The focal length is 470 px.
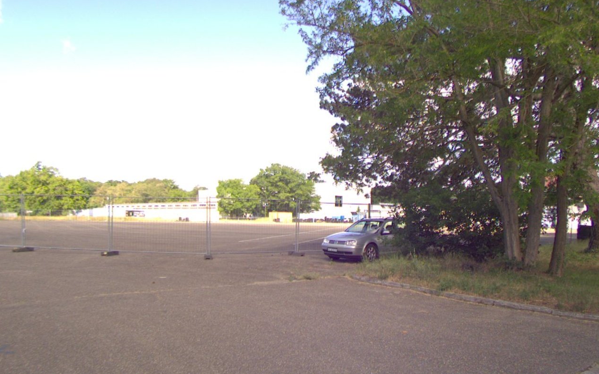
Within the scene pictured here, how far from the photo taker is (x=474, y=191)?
13.0 metres

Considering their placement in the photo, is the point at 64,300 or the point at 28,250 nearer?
the point at 64,300

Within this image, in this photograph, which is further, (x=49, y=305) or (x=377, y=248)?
(x=377, y=248)

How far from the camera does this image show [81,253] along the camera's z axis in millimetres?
15955

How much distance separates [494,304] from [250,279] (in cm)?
533

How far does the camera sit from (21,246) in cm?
1849

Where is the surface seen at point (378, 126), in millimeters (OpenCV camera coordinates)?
(1879, -1375, 11340)

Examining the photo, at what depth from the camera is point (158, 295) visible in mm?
8342

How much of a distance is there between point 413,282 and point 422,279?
8.6 inches

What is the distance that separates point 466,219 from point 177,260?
8518 millimetres

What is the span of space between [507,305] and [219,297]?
5.17 metres

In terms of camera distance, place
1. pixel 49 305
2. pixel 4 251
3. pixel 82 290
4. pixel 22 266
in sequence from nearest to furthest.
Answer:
pixel 49 305, pixel 82 290, pixel 22 266, pixel 4 251

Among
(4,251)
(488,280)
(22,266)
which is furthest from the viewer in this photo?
(4,251)

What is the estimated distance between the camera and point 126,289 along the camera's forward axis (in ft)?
29.1

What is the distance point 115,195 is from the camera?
52.2 ft

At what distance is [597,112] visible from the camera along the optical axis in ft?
29.1

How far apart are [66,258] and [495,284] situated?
12343mm

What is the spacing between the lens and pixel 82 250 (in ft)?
55.7

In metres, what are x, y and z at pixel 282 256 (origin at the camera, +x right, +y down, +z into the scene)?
(-0.59, 2.35, 16.39)

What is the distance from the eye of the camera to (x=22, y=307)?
23.2 feet

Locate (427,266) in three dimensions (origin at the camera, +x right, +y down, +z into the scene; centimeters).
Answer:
(292, 175, 1075)

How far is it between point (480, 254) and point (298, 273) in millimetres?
5010
